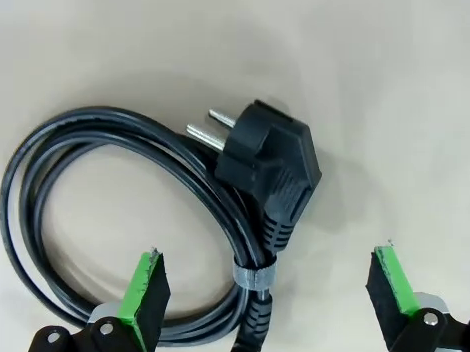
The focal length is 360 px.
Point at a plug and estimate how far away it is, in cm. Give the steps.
Pixel: (267, 159)
Opposite edges: (235, 187), (310, 136)
Size in the image = √((310 - 235)² + (187 - 136)²) = 91 px
True size ≈ 3.4 cm
Depth = focal length × true size / size in the image = 360 × 3.4 / 91 = 13.5 cm
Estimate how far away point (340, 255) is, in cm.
18.2
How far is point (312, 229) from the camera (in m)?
0.18
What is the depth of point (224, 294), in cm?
19.6
